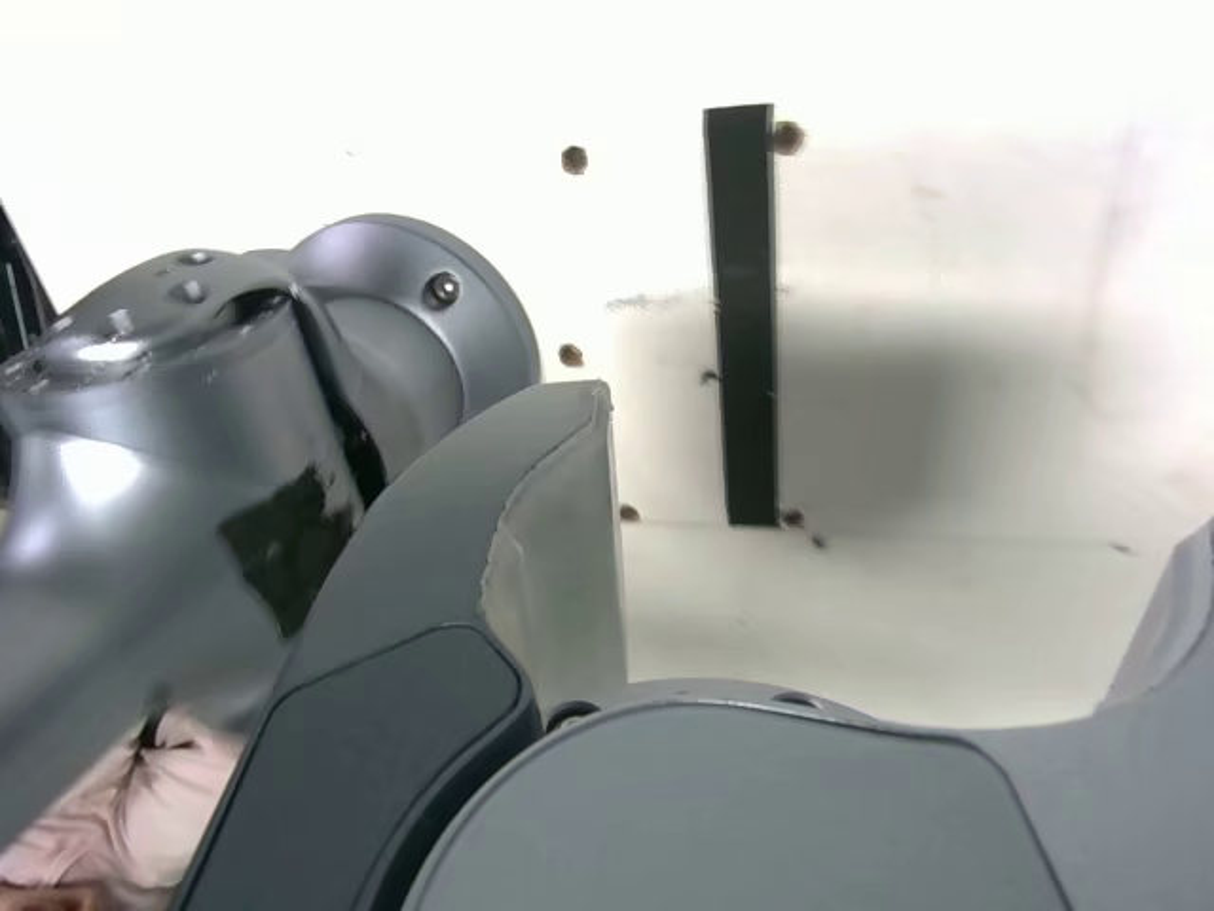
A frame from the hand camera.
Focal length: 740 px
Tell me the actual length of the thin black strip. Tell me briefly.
0.148 meters or so.
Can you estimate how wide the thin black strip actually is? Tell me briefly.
Probably around 0.019 meters.
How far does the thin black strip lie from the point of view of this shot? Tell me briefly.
Close to 0.243 meters.
